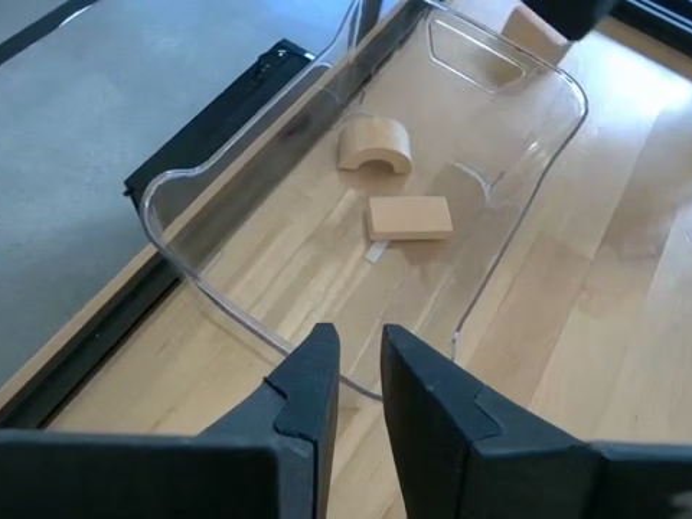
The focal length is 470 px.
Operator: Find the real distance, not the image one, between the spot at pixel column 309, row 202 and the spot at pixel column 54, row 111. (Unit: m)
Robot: 1.297
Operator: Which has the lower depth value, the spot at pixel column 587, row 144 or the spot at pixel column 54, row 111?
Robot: spot at pixel column 587, row 144
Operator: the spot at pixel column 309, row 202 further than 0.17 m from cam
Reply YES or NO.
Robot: YES
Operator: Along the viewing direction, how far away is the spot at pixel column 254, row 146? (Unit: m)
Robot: 0.386
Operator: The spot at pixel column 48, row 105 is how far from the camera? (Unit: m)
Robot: 1.311
